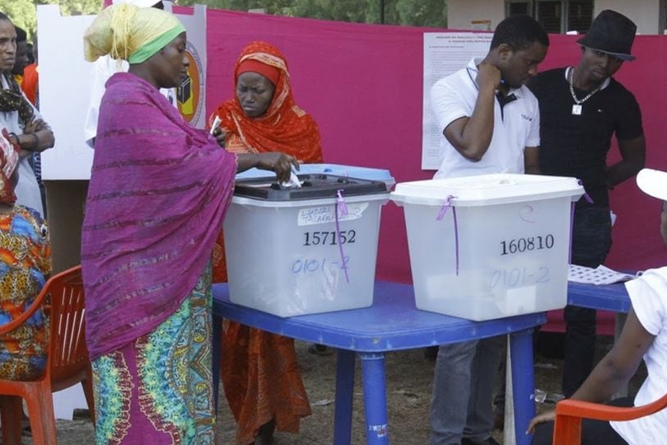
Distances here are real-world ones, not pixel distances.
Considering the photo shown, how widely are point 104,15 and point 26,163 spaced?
1.60 meters

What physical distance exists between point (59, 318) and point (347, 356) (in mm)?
1091

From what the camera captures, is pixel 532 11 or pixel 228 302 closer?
pixel 228 302

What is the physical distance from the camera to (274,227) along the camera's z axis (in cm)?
368

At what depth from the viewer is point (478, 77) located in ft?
15.6

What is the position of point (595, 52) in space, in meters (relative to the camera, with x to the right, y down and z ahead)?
(1.14, -0.74, 5.17)

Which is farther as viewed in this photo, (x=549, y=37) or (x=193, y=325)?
(x=549, y=37)

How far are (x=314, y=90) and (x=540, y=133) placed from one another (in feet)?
6.55

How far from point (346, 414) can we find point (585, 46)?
1922 mm

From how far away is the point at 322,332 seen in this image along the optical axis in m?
3.60

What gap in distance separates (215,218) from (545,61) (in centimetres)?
344

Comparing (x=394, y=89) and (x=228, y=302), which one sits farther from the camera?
(x=394, y=89)

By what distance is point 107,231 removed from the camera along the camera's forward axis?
3790 mm

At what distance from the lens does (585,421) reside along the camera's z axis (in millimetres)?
3318

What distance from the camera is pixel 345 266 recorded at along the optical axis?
381 cm

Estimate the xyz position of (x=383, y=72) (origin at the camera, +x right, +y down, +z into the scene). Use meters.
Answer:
(0.29, -0.87, 6.89)

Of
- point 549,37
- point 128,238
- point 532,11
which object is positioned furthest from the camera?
point 532,11

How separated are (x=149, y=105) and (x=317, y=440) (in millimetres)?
2093

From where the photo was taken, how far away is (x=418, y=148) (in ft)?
22.6

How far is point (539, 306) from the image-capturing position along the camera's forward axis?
3.79 meters

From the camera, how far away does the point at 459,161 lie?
4778mm

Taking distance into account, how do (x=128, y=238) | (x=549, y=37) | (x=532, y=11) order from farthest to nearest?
(x=532, y=11) → (x=549, y=37) → (x=128, y=238)

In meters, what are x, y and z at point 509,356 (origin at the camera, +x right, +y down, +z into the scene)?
(0.60, 0.46, 4.03)
